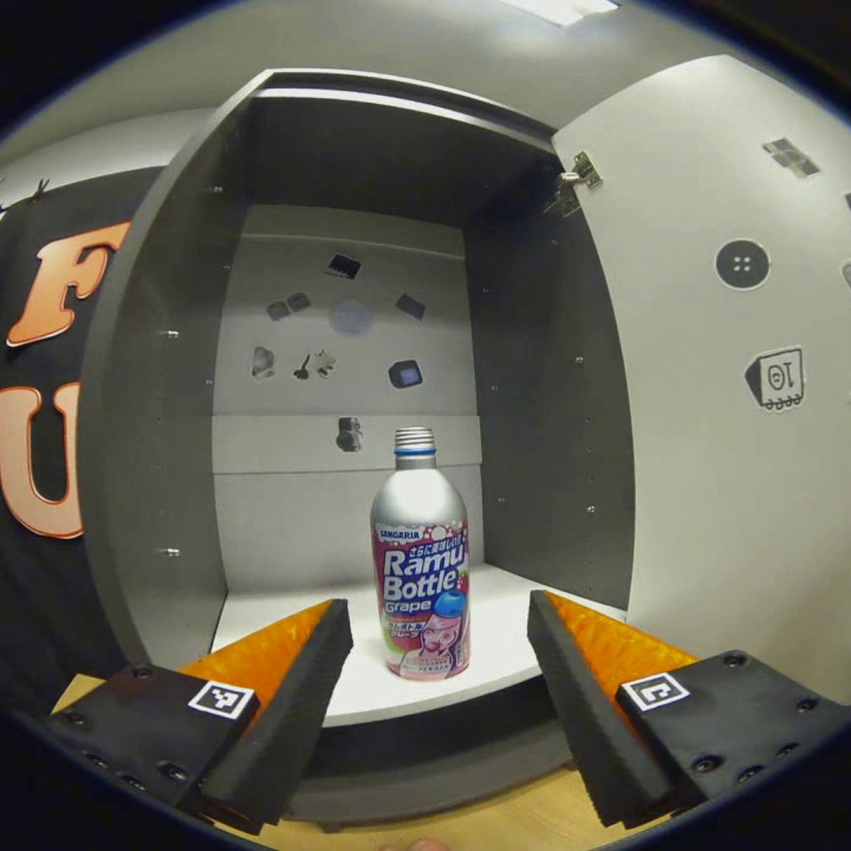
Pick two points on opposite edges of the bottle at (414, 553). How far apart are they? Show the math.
Real size ~ 5.9 cm
Edge pixels: (372, 553), (468, 553)
Size in pixels = 468 - 372 = 96 px
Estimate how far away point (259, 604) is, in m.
0.345
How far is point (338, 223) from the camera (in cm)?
47.8
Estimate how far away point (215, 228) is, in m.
0.274
